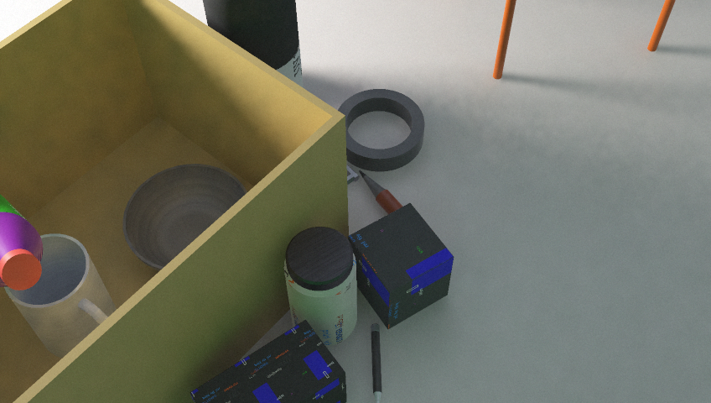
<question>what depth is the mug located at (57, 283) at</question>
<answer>The depth is 85.8 cm.</answer>
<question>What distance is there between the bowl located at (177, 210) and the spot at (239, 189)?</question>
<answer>Best guess: 7.7 cm.</answer>
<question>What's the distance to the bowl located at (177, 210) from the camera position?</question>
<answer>About 93.7 cm from the camera.</answer>
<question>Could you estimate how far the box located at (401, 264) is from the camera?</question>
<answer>81.5 cm from the camera.</answer>
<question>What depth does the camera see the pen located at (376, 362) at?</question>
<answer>The pen located at (376, 362) sits about 83.3 cm away.</answer>
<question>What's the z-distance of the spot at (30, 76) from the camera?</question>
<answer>It's 83.0 cm away.</answer>
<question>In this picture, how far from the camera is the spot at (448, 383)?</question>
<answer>Depth: 83.0 cm.</answer>
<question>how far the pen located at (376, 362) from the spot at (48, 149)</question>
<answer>Looks like 40.8 cm.</answer>
